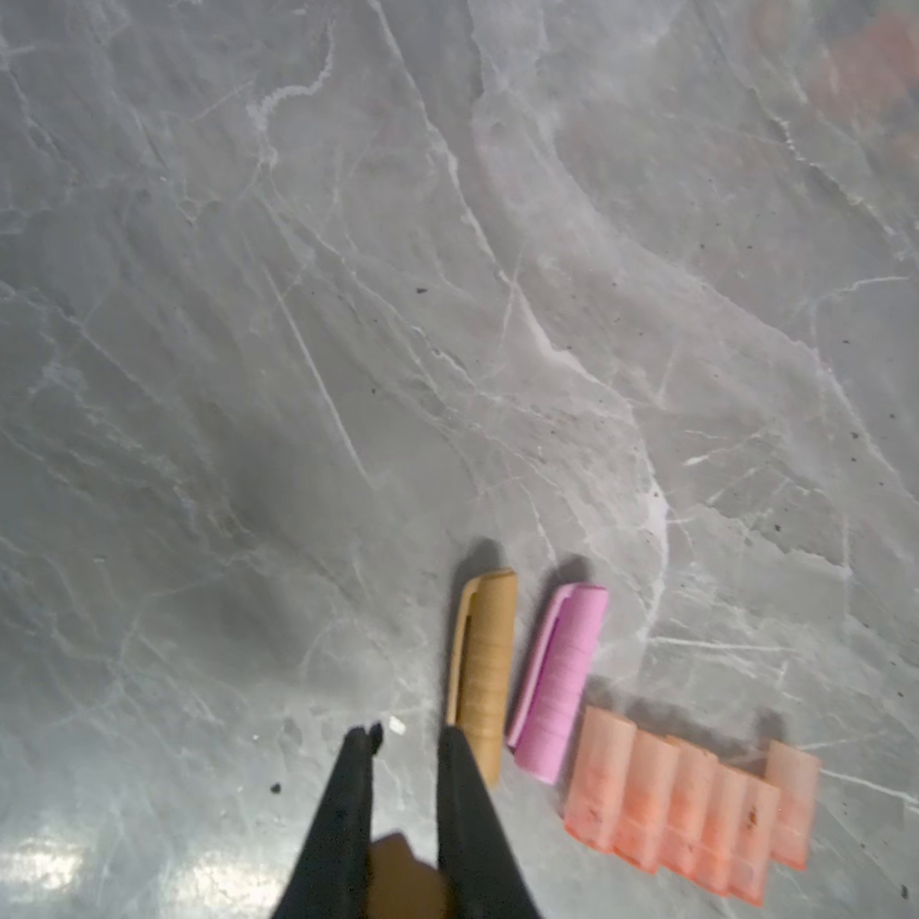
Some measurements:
[INFO] distance from the tan-gold cap at <485, 676> to the brown pen cap at <406, 868> (centimetres): 8.1
[INFO] gripper opening for the pink cap at <554, 676> (centimetres): 1.8
[INFO] measured depth of the tan-gold cap at <485, 676> (centimetres): 15.0
